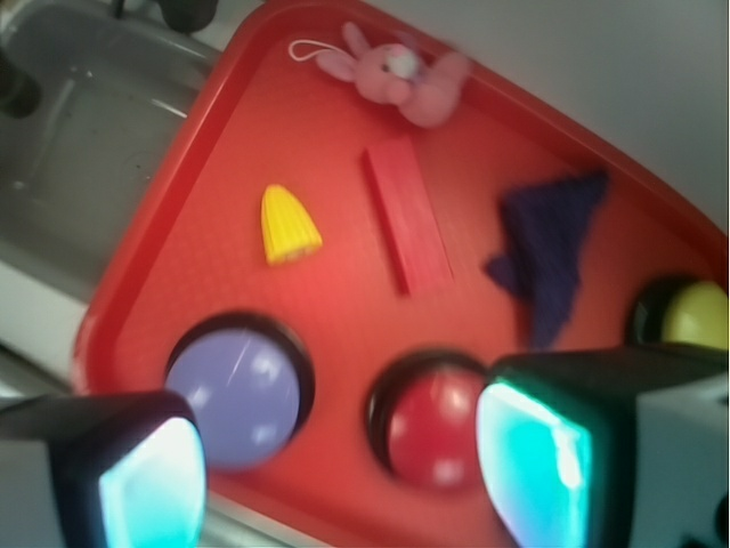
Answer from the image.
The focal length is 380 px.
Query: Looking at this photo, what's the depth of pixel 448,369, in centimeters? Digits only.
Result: 20.9
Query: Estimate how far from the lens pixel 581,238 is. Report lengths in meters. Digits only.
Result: 0.233
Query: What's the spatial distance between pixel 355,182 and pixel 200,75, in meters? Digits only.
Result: 0.117
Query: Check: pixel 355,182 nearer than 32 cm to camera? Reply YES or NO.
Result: YES
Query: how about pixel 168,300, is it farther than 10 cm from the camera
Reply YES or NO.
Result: YES
